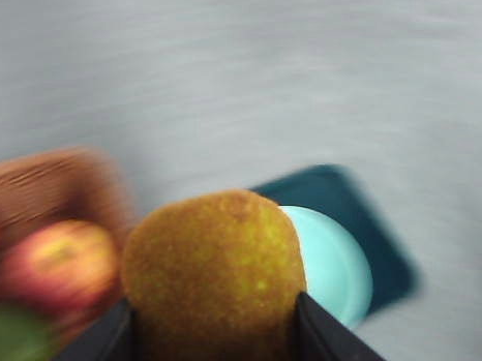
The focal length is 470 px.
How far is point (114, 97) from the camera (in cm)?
53.2
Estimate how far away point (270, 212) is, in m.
0.12
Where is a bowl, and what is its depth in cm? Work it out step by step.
Location: (338, 267)
Edge pixels: (316, 211), (353, 327)
Size in the image = √((353 - 316)² + (327 - 211)²) = 122 px
Actual size ≈ 12.2 cm
Depth = focal length · actual size / size in the image = 470 · 12.2 / 122 = 47.0 cm
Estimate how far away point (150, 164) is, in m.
0.49
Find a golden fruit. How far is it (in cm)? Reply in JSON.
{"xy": [215, 308], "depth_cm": 10.5}
